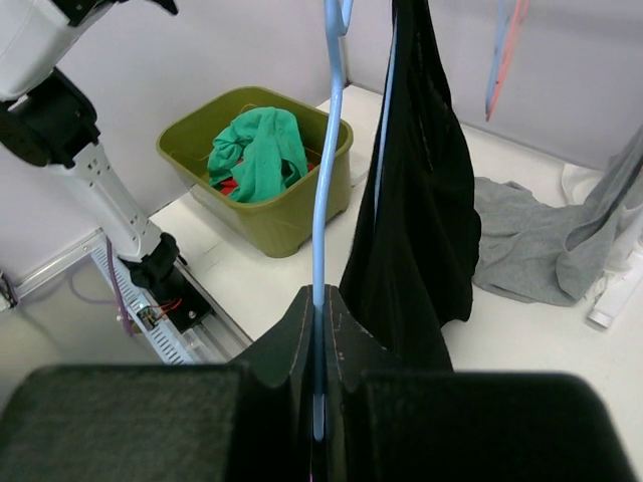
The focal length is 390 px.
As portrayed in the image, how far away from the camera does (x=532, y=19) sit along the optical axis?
72.4 cm

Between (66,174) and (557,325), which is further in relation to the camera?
(557,325)

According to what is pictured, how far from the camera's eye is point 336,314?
108 mm

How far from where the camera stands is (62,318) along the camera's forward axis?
75.4 cm

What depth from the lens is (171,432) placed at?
0.100 ft

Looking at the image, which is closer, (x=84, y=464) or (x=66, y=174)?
(x=84, y=464)

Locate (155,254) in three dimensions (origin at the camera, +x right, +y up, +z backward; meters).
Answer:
(-0.269, -0.013, -0.626)

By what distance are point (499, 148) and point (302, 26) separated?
0.587 m

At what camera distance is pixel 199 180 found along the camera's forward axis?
27.34 inches

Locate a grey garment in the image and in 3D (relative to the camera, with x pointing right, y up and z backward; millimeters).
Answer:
(532,236), at (363, 17, -673)

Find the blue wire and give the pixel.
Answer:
(324, 201)

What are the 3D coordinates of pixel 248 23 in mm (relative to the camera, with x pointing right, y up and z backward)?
(-173, 520, -908)

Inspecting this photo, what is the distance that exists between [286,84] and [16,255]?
75.7cm

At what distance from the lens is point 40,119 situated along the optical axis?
0.425 metres

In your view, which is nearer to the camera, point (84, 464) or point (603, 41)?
point (84, 464)

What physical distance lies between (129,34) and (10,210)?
415 mm

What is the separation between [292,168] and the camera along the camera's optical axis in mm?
708

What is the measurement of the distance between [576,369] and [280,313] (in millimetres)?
454

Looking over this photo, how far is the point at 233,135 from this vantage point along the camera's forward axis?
787mm
